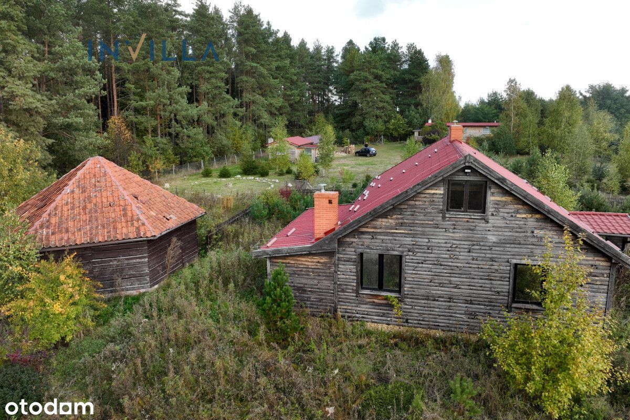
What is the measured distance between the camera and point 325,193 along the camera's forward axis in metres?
11.5

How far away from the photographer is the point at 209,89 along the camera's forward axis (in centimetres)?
4419

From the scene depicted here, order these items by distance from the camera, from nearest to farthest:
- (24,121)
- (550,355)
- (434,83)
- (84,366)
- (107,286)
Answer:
(550,355)
(84,366)
(107,286)
(24,121)
(434,83)

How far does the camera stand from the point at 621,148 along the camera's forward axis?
3391cm

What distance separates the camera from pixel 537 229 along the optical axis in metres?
9.92

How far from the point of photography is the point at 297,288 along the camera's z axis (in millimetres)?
11711

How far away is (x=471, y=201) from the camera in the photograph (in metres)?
10.4

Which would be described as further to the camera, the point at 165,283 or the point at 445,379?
the point at 165,283

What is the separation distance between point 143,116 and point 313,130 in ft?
97.0

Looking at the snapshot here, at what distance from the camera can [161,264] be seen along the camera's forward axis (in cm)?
1423

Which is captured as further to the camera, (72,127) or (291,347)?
(72,127)

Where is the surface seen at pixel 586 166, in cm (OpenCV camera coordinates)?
(2443, -394, 3300)

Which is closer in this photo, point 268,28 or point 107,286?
point 107,286

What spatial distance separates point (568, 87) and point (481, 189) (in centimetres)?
4050

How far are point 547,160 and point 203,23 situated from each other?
40353 mm

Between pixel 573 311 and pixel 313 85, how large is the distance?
70.0m

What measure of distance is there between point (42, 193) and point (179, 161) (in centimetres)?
2733

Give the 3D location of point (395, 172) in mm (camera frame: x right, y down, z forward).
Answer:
(3950, -1840, 17984)

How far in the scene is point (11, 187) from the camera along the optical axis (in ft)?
50.1

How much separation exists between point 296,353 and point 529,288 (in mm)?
8202

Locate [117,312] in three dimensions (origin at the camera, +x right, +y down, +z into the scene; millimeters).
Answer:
(-6376, 3311, 11836)

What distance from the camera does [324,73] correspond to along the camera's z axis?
238 ft

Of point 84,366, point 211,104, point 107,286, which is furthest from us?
point 211,104
